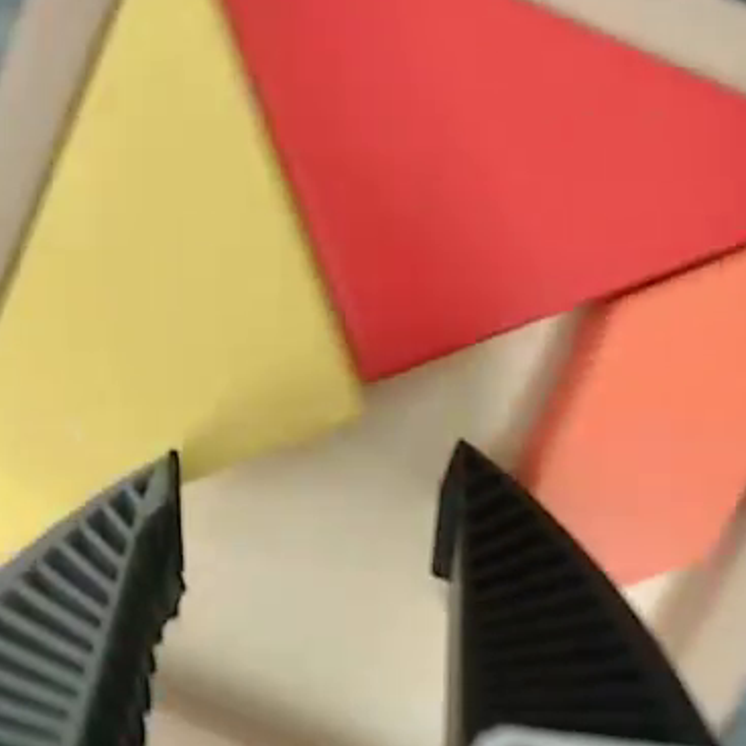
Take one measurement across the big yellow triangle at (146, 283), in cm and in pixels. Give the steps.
Physical span ≈ 4.2 cm
Edge pixels: (29, 237), (349, 363)
Span in the image = √((349 − 29)² + (363 − 237)²) = 344 px
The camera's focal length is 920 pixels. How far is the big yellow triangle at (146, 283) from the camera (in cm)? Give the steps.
Depth = focal length × physical span / span in the image = 920 × 4.2 / 344 = 11.2 cm
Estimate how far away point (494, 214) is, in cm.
10.9
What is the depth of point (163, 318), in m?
0.114
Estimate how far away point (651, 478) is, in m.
0.111
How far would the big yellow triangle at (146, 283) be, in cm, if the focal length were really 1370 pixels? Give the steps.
Depth = focal length × physical span / span in the image = 1370 × 4.2 / 344 = 16.7 cm
